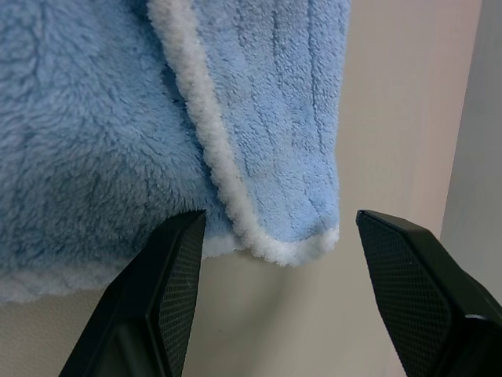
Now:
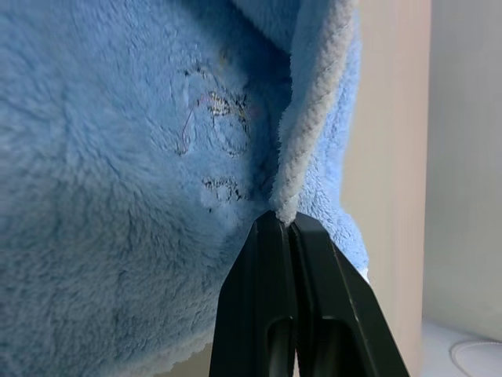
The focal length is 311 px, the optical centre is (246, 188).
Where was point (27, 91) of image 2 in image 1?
out of view
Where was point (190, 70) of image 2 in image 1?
out of view
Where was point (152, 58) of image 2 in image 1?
out of view
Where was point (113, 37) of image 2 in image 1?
out of view
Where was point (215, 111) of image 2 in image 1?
out of view
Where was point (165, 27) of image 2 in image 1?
out of view
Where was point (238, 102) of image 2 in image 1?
out of view
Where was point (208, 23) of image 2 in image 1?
out of view
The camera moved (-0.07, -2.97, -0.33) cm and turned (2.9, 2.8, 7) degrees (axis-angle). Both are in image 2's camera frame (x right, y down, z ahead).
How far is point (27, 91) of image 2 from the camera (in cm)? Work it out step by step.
Match in image 1: out of view, so can't triangulate
Depth ~ 5.8 cm
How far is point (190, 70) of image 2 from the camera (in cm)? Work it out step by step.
Match in image 1: out of view, so can't triangulate
Depth ~ 9.3 cm
